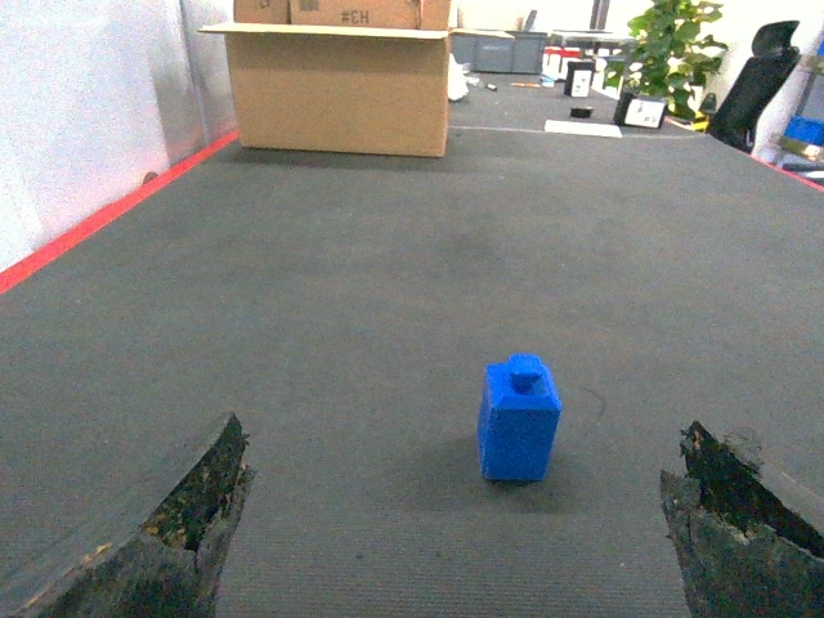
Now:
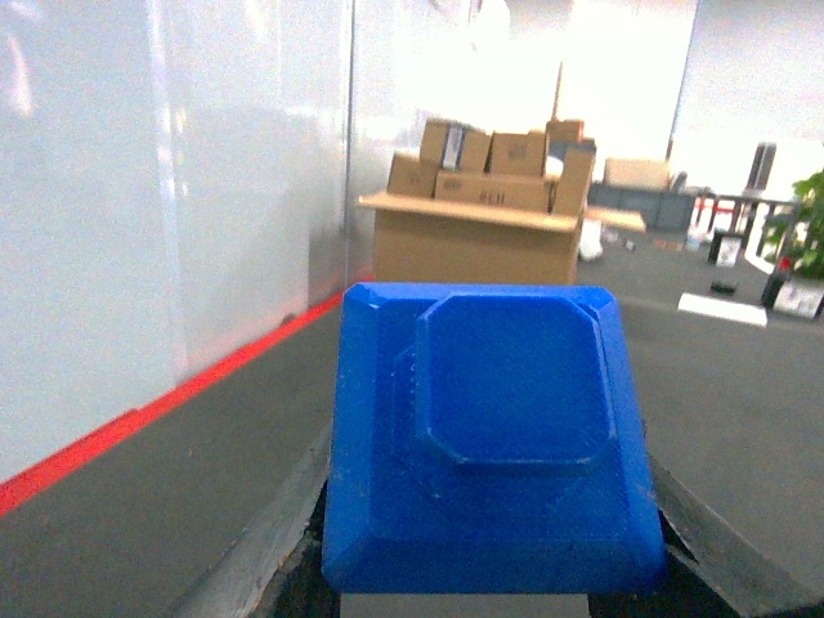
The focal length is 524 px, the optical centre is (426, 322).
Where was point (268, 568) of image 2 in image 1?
on the gripper
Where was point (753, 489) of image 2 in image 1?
[631, 248]
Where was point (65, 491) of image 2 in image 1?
out of view
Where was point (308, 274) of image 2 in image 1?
[161, 126]
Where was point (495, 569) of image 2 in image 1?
on the gripper
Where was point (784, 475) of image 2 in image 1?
[652, 236]
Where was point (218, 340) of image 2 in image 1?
[73, 198]
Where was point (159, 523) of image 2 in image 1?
[68, 359]
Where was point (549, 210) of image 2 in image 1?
[416, 27]
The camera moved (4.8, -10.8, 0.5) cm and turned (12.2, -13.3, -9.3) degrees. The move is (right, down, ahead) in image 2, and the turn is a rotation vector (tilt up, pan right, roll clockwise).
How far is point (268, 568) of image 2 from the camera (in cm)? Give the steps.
Same point in image 1: it moves with the camera, so can't triangulate
Depth: about 6.1 cm
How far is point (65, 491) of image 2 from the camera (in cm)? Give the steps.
Same point in image 1: out of view, so can't triangulate
Depth: about 56.1 cm
